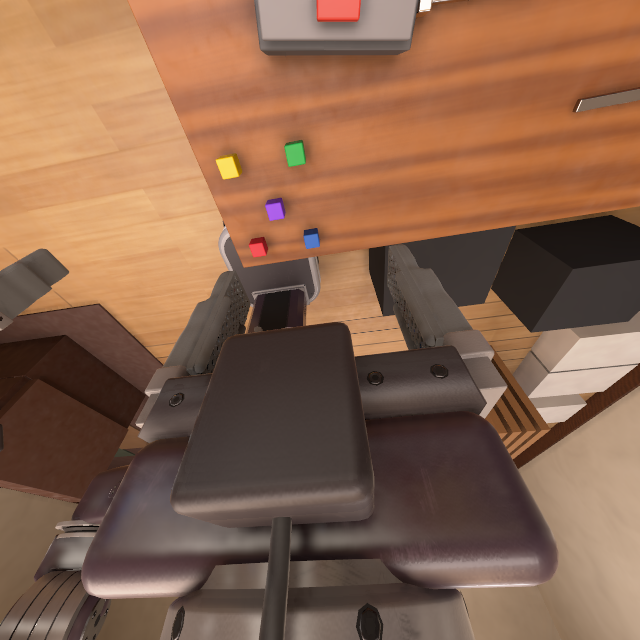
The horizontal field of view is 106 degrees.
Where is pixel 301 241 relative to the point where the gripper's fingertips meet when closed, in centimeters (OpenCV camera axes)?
(-3.1, -12.0, 29.6)

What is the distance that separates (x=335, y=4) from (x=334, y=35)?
2.2 cm

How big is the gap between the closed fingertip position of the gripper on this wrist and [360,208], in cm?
31.4

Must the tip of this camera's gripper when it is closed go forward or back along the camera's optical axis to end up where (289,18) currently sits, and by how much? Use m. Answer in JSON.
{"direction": "forward", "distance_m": 0.074}

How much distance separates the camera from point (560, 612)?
132.05 inches

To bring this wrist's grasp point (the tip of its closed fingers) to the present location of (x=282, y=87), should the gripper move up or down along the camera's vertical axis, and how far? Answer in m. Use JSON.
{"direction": "up", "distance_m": 0.271}

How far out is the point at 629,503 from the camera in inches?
90.33

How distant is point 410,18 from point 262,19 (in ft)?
0.469

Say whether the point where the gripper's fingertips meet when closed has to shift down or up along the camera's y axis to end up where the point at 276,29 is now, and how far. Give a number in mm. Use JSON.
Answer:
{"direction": "up", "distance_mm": 257}

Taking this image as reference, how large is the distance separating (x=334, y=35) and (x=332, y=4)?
0.023 metres

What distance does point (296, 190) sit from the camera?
1.283ft

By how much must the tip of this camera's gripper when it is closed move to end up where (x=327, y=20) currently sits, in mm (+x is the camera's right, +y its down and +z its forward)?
(11, -251, 67)

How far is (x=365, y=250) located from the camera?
129.5cm

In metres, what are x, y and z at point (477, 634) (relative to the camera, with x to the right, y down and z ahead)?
(2.392, 4.776, 3.632)

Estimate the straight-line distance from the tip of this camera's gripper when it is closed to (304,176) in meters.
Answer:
0.298

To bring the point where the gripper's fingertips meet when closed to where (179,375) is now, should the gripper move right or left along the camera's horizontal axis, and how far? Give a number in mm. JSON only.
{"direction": "left", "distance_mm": 51}

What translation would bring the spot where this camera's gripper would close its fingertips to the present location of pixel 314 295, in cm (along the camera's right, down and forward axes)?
(-2.3, -9.4, 103.4)

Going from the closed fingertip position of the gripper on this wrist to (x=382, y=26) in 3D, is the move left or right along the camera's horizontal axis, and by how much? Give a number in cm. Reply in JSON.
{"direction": "right", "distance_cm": 6.5}

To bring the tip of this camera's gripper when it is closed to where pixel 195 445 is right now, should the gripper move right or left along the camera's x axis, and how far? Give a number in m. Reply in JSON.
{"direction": "left", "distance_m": 0.017}

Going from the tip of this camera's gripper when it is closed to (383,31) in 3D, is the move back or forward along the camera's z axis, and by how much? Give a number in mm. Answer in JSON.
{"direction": "forward", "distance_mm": 81}
